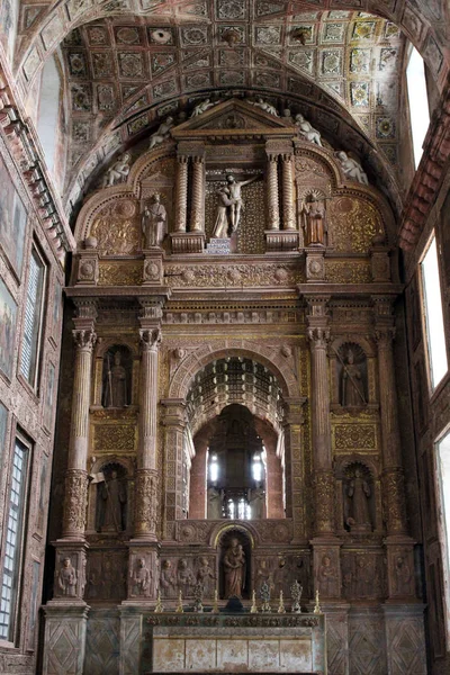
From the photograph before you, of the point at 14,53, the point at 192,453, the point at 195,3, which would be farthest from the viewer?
the point at 192,453

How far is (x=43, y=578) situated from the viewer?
21.7 metres

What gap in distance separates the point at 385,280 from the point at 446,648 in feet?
31.8

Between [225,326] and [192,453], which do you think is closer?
[225,326]

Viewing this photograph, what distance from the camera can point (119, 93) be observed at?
2564 cm

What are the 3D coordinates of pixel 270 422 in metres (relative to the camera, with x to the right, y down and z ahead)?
(1.78, 3.32, 34.94)

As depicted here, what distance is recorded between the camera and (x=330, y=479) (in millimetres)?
22438

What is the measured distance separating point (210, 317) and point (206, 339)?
610 millimetres

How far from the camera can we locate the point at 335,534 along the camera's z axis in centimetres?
2216

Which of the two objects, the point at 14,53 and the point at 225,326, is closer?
the point at 14,53

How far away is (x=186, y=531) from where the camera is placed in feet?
74.3

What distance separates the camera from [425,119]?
2283cm

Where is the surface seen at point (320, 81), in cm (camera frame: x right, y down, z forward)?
(271, -729, 2544)

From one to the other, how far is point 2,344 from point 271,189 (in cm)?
1050

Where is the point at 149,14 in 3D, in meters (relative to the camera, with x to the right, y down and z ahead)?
(-1.97, -8.38, 23.12)

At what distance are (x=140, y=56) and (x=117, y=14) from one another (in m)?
2.66

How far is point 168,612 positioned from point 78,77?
15008 millimetres

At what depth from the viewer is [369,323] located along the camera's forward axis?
24438 mm

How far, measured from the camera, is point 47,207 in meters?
21.7

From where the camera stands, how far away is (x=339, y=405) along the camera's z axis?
77.2ft

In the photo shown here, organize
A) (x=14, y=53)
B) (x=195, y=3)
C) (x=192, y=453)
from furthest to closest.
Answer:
(x=192, y=453) > (x=195, y=3) > (x=14, y=53)

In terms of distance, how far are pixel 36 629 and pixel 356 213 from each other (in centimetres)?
1405

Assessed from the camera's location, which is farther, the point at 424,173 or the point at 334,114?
the point at 334,114
